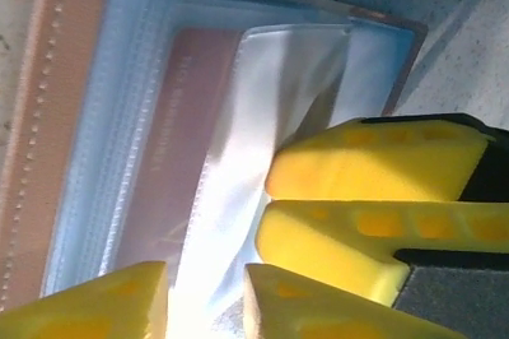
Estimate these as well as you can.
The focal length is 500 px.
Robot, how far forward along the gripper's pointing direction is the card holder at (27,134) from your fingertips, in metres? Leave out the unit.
0.016
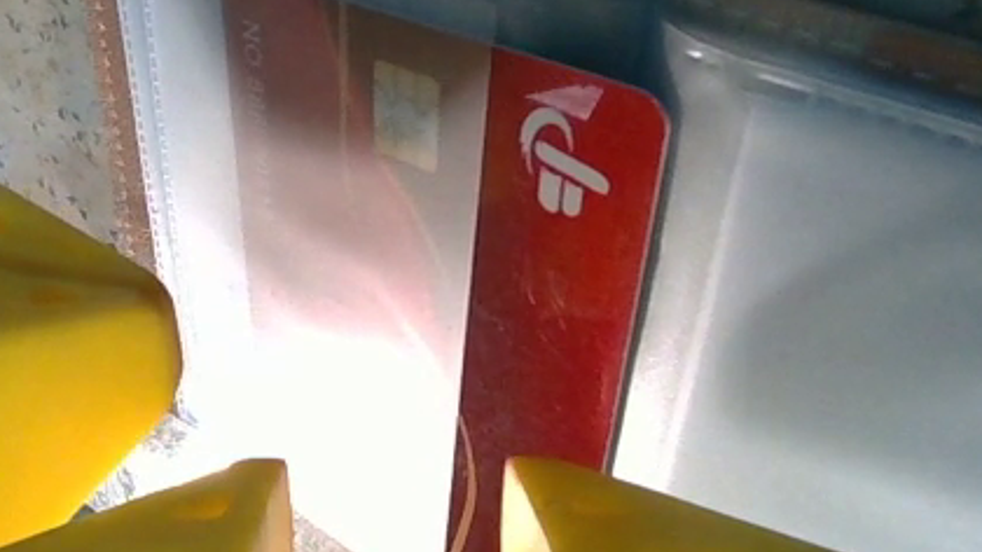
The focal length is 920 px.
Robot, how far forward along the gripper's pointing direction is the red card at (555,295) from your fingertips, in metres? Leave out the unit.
0.009
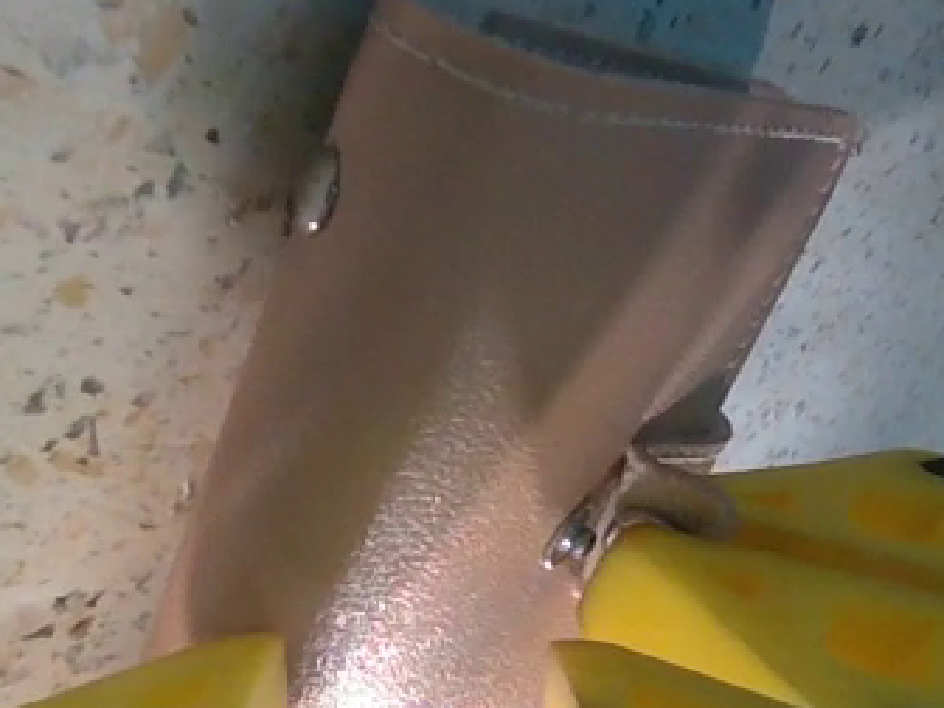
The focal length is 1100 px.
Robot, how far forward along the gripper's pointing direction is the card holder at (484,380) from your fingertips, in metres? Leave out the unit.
0.012
